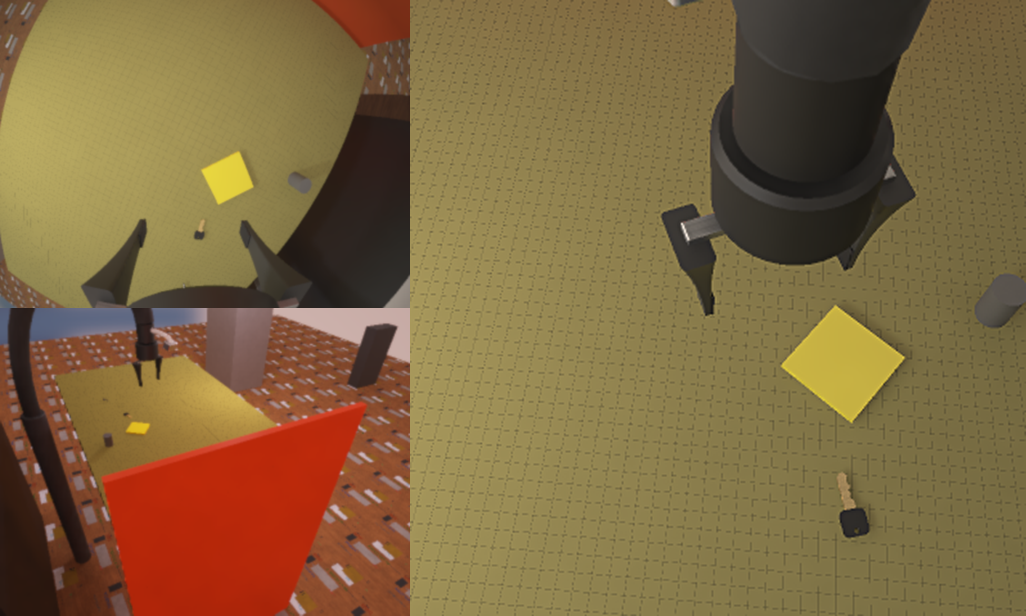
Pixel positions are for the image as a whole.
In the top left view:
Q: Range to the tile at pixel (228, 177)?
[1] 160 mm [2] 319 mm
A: [2]
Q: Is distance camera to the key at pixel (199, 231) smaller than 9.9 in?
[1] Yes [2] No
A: [2]
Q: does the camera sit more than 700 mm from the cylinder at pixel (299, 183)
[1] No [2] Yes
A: [1]
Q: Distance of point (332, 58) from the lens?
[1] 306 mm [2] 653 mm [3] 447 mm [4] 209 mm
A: [1]
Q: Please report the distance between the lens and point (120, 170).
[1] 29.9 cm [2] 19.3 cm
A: [1]
